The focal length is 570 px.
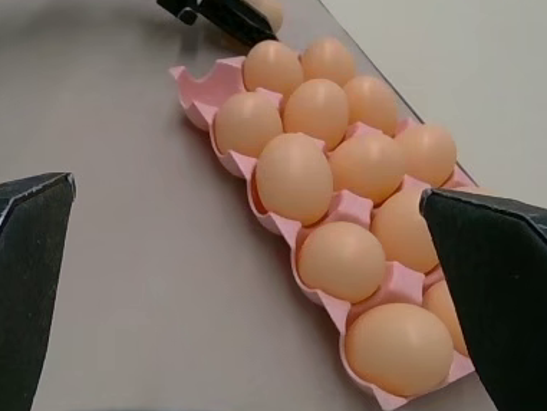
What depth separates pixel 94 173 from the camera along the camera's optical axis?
308mm

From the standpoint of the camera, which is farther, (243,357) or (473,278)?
(243,357)

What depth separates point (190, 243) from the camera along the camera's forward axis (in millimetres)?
299

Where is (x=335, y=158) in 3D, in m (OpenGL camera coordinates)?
(0.034, 0.027, -0.324)

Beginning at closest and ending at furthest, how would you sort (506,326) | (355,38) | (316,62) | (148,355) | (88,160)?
(506,326) < (148,355) < (88,160) < (316,62) < (355,38)

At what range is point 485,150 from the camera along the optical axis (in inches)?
17.47

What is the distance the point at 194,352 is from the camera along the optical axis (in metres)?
0.259

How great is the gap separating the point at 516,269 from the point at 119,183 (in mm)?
259

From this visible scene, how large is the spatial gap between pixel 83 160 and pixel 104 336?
0.360 ft

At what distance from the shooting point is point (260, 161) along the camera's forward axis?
298 millimetres

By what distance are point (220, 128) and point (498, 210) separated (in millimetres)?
243

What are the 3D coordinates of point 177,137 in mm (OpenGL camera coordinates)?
(-60, 43, -349)

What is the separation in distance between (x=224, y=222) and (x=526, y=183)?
0.783 feet

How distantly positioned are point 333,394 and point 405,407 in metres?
0.036

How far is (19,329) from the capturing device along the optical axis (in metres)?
0.072

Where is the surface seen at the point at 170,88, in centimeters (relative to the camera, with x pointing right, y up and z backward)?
(-7.0, 8.0, -37.8)

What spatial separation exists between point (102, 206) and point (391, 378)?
16.3 cm

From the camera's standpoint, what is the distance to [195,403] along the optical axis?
24.3 centimetres

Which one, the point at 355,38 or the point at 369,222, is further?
the point at 355,38

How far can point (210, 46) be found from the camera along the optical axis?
1.398 ft

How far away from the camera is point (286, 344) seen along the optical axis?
27.9cm

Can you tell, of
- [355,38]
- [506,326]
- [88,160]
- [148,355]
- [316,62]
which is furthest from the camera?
[355,38]
